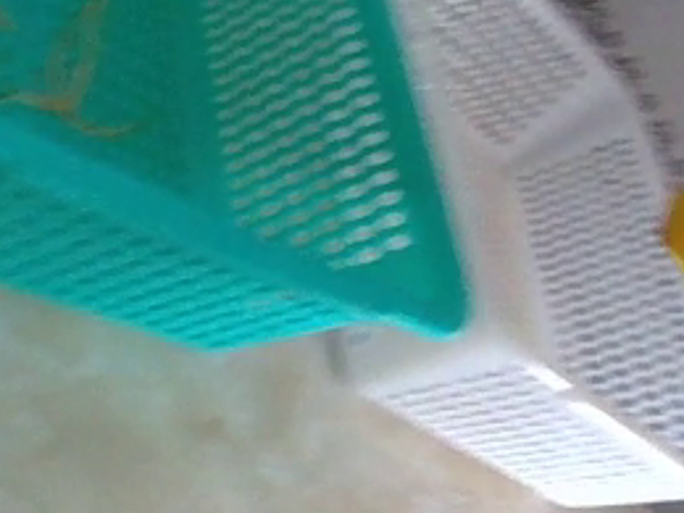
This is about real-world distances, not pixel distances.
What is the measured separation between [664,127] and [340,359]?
16.23 inches

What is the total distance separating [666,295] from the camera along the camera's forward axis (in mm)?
646

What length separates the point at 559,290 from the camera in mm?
697

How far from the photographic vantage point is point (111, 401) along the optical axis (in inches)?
14.78

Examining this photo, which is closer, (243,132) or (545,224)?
(243,132)

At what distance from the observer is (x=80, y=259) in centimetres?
32.8

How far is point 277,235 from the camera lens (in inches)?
17.37

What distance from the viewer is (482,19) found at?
0.68m

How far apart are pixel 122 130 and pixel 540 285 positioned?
0.35 m

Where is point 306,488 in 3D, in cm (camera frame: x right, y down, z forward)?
(-1.5, 9.7, 43.4)

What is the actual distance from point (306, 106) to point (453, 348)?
0.412ft

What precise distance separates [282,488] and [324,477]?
0.03m

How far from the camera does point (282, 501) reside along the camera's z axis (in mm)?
420

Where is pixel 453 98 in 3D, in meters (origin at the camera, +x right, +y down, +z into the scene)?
(0.077, -0.110, 0.720)

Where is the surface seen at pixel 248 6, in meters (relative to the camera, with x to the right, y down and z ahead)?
(-0.046, -0.123, 0.509)

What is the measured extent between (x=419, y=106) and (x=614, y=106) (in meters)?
0.34

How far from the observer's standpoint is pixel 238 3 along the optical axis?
0.52 metres

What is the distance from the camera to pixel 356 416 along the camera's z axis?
1.593 feet

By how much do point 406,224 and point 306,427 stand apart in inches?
4.16
